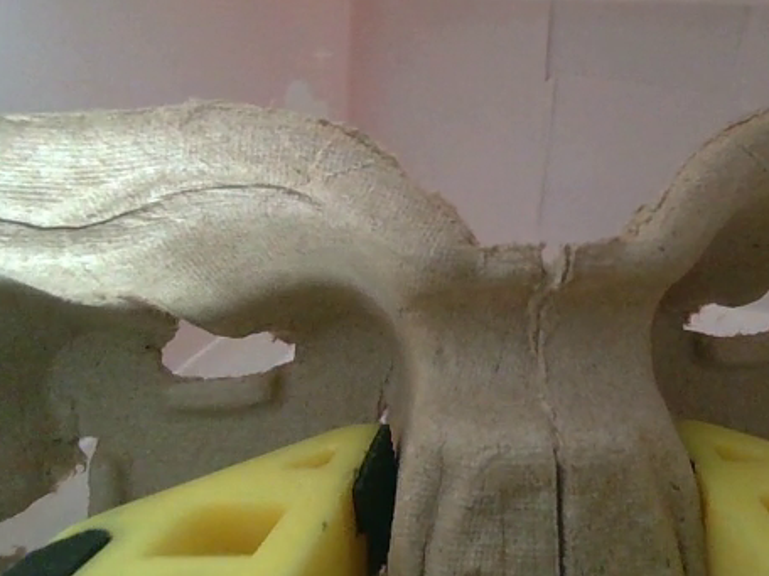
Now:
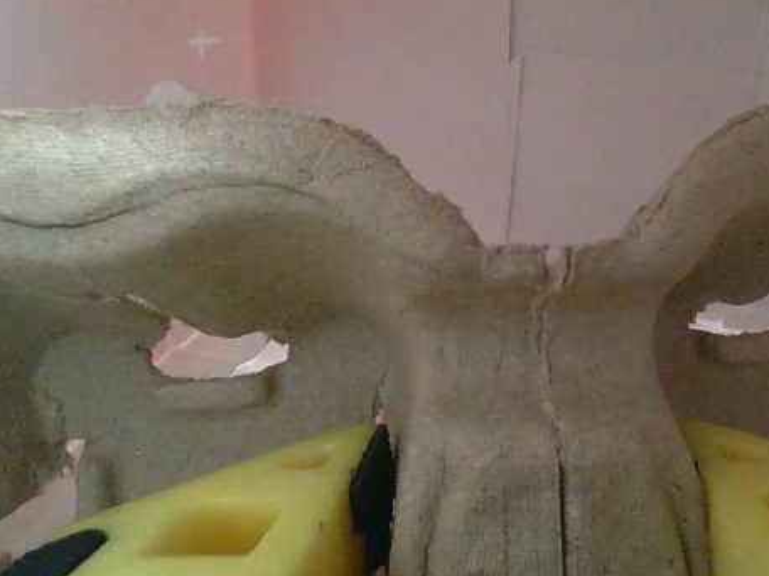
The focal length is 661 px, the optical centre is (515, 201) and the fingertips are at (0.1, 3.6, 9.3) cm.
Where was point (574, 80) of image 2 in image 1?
[597, 94]
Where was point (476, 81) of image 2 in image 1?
[518, 97]
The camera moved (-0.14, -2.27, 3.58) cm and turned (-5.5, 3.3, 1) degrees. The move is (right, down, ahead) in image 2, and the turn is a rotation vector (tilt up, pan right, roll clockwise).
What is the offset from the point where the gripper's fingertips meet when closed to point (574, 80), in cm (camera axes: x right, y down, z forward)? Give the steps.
In image 1: (597, 94)
Lens distortion: small
With the camera's turn undone = (597, 94) rotated by (5.5, -3.3, -1) degrees = (557, 27)
Shift in y = 27 - 80 = -53 px
Pixels from centre = 27 - 201 = -174 px
Depth = (focal length × move down - pixels from centre × move ahead) / shift = (661 × (-2.27) - (-174) × 3.58) / (-53) = (-1500.47 - (-622.92)) / (-53) = -877.55 / (-53) = 16.6 cm
Right of the camera = (x - centre x) × depth / focal length = (574 - 515) × 16.6 / 661 = 1.5 cm
Down from the camera = (y - centre y) × depth / focal length = (80 - 201) × 16.6 / 661 = -3.0 cm
Offset = (right, down, depth) - fingertips = (1.5, -3.0, 16.6) - (0.1, 3.6, 9.3) = (1.4, -6.6, 7.3) cm
If I closed now, would that point be between the fingertips? no
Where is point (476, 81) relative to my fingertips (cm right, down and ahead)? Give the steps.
In image 1: (518, 97)
Lens distortion: small
With the camera's turn undone = (518, 97) rotated by (5.5, -3.3, -1) degrees = (477, 31)
Shift in y = 31 - 81 = -50 px
Pixels from centre = 31 - 201 = -170 px
Depth = (focal length × move down - pixels from centre × move ahead) / shift = (661 × (-2.27) - (-170) × 3.58) / (-50) = (-1500.47 - (-608.6)) / (-50) = -891.87 / (-50) = 17.8 cm
Right of the camera = (x - centre x) × depth / focal length = (476 - 515) × 17.8 / 661 = -1.1 cm
Down from the camera = (y - centre y) × depth / focal length = (81 - 201) × 17.8 / 661 = -3.2 cm
Offset = (right, down, depth) - fingertips = (-1.1, -3.2, 17.8) - (0.1, 3.6, 9.3) = (-1.2, -6.8, 8.5) cm
If I closed now, would that point be between the fingertips? no
